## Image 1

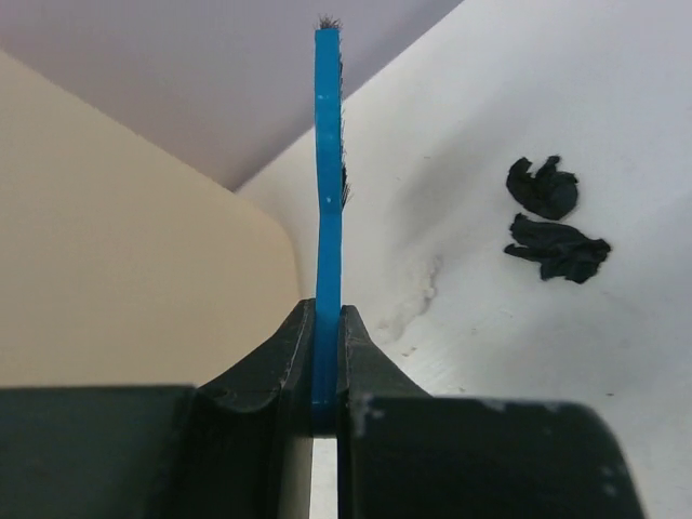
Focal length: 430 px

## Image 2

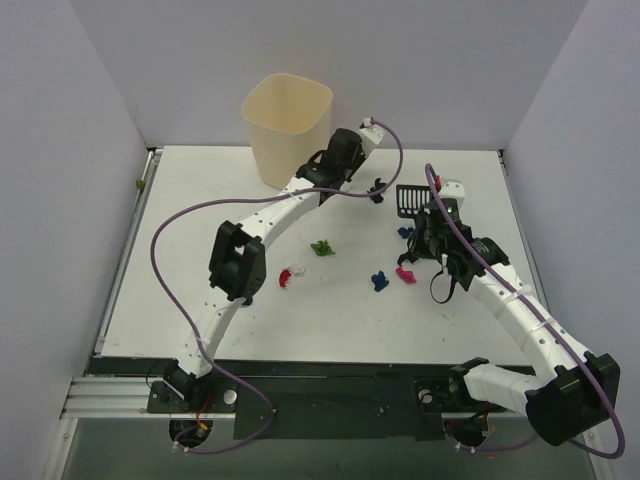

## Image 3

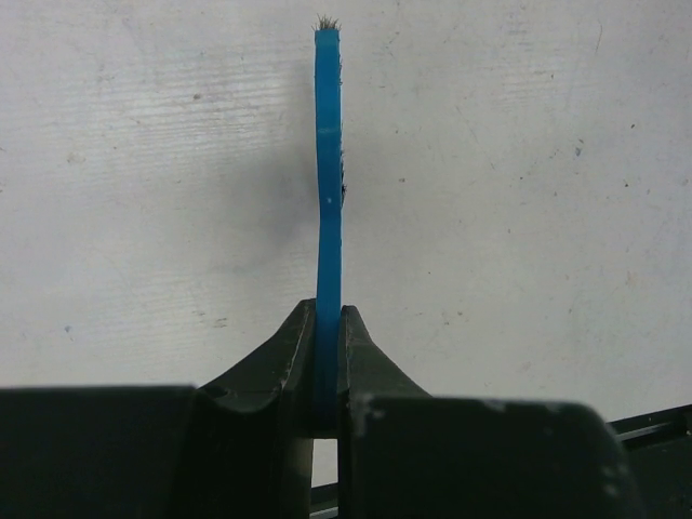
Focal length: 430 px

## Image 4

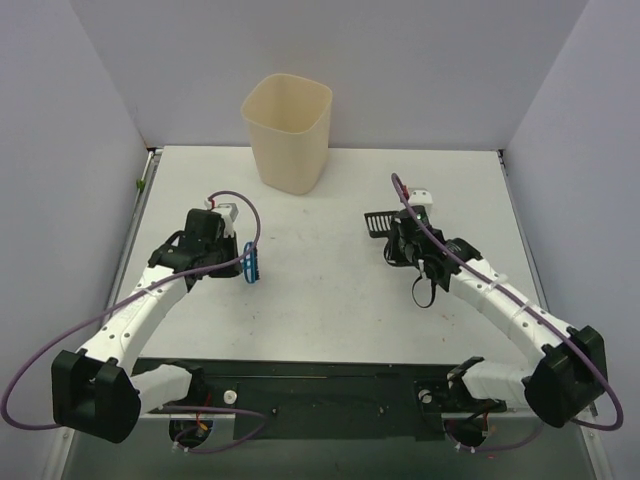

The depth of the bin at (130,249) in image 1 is 182 mm.
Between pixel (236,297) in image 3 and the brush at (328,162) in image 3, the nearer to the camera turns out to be the brush at (328,162) in image 3.
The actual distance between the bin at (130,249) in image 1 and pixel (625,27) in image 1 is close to 329 mm.
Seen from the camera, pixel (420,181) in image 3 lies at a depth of 263 mm.
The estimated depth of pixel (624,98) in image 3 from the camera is 276 mm.
